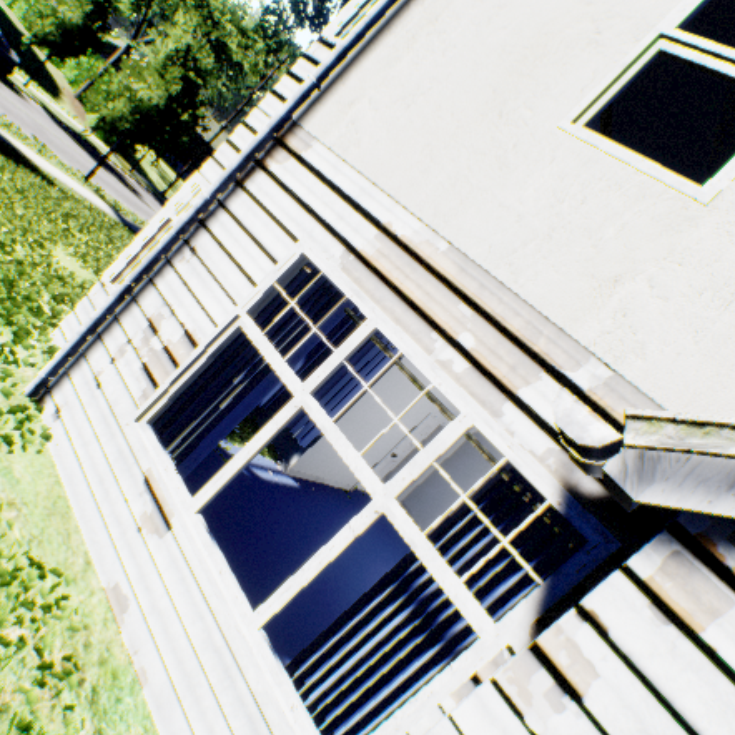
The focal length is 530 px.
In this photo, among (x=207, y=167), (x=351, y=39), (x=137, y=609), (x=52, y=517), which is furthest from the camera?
(x=207, y=167)

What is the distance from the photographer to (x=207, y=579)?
3494 mm

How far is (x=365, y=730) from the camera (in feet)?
10.2

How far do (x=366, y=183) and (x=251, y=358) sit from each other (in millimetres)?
1610

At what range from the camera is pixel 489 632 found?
9.07 feet

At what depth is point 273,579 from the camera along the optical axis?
581cm

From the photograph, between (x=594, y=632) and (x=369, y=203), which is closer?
(x=594, y=632)

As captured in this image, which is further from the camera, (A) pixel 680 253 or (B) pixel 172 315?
(B) pixel 172 315

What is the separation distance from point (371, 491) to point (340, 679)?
117cm

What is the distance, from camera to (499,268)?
3.36 meters

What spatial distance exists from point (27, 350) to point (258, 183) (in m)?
3.01

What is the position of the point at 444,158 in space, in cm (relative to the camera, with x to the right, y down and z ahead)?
(53, -147, 378)

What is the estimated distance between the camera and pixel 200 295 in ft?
14.2

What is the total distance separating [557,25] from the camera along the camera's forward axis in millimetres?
3745

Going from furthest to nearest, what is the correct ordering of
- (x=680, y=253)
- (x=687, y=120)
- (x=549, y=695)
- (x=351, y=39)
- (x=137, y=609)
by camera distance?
(x=687, y=120) → (x=351, y=39) → (x=137, y=609) → (x=680, y=253) → (x=549, y=695)

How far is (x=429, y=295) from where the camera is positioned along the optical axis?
11.5 ft

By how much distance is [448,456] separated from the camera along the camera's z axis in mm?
13337

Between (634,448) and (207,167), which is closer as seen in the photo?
(634,448)

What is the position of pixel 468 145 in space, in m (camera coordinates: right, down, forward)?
(0.68, -1.54, 3.73)

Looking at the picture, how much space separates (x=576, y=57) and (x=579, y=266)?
1.54 m

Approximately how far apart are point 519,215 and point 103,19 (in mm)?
30885

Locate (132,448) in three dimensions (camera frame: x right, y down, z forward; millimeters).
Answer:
(-1875, 637, 4106)

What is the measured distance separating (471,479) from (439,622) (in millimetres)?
10133
